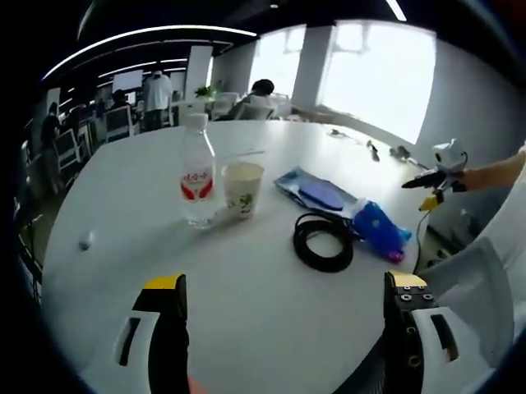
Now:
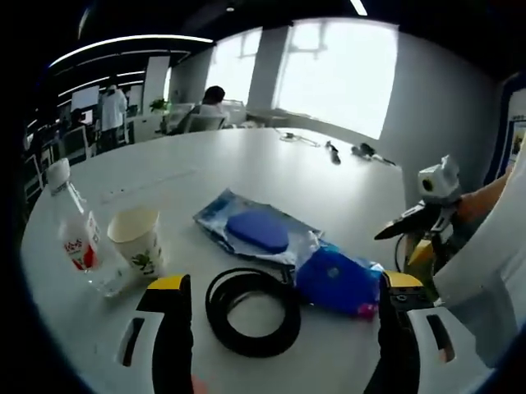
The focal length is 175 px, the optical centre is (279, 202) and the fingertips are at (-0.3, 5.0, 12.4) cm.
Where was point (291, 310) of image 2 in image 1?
[346, 246]
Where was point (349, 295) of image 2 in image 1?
[385, 241]
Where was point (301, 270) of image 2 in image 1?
[355, 218]
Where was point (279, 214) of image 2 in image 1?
[336, 188]
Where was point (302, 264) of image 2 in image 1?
[355, 214]
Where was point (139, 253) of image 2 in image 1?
[248, 192]
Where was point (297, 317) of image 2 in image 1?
[351, 250]
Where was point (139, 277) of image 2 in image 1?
[231, 217]
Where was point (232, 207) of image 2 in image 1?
[302, 178]
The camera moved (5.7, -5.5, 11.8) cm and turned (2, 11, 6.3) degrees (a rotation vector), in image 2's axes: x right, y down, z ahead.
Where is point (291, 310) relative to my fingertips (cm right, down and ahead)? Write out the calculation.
Match in image 1: (346, 246)
Lens distortion: too large to triangulate
Estimated depth ≈ 17.6 cm
Right of the camera ≈ 1.4 cm
Down from the camera ≈ 12.7 cm
Offset = (right, down, depth) - fingertips = (1.4, 12.7, 17.6) - (-0.3, 5.0, 12.4) = (1.7, 7.7, 5.2) cm
Would the fingertips close on that exact spot? no
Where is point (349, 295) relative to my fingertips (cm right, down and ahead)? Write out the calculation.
Match in image 1: (385, 241)
Lens distortion: too large to triangulate
Estimated depth ≈ 18.4 cm
Right of the camera ≈ 8.8 cm
Down from the camera ≈ 11.6 cm
Offset = (right, down, depth) - fingertips = (8.8, 11.6, 18.4) - (-0.3, 5.0, 12.4) = (9.1, 6.6, 6.0) cm
Would the fingertips close on that exact spot? no
